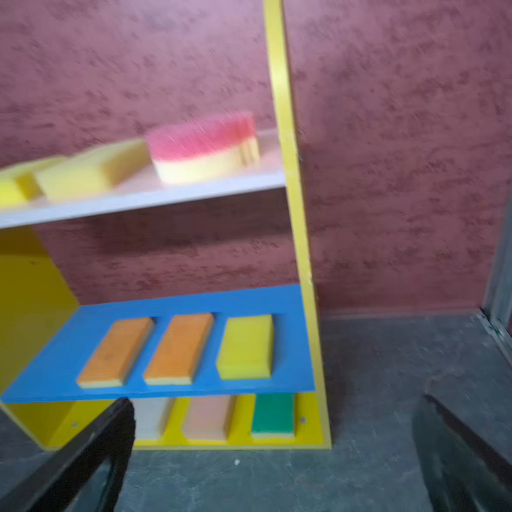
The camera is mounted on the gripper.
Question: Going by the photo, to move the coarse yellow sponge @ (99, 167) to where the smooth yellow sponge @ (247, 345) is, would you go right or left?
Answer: right

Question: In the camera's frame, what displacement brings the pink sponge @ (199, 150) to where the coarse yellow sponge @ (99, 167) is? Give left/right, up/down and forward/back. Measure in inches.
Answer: left: 3.9, down: 0.3 and forward: 0.8

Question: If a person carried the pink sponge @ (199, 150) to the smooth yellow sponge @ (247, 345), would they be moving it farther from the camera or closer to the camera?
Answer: farther

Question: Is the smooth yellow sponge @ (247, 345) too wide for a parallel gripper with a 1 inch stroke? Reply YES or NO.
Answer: YES

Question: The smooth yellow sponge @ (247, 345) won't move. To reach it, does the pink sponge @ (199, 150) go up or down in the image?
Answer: down

